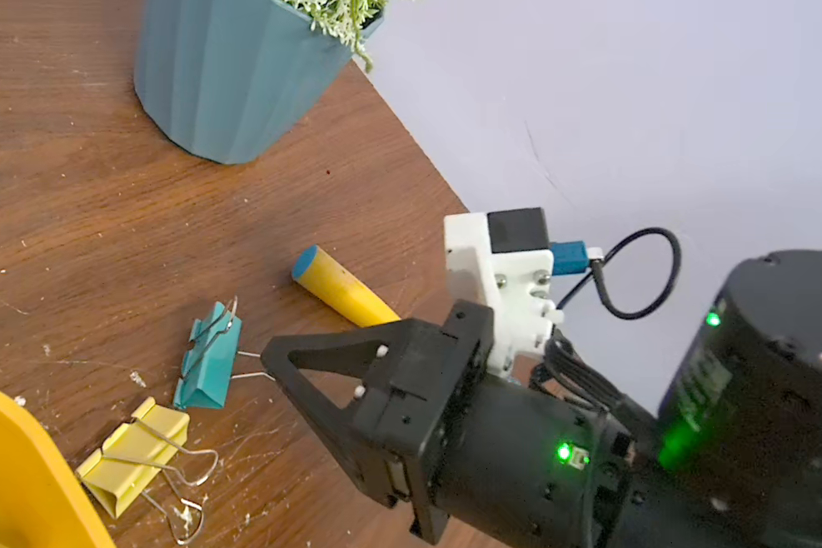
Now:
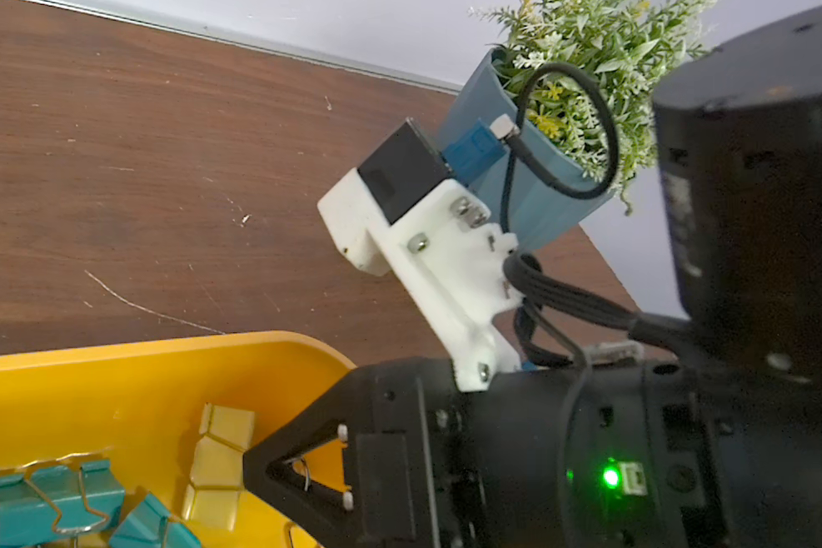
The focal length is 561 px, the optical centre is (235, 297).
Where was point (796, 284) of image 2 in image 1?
moved
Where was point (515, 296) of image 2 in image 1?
moved
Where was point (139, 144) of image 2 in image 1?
out of view
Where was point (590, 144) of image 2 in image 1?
out of view
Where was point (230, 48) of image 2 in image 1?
out of view
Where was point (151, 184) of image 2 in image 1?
out of view
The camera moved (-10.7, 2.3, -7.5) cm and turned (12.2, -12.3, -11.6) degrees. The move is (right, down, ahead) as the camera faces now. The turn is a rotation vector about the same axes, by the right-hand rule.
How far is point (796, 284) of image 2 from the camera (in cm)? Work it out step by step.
Match in image 1: it moved, so can't triangulate
Depth ≈ 9.6 cm
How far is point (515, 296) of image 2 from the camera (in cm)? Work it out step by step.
Match in image 1: it moved, so can't triangulate
Depth ≈ 18.5 cm
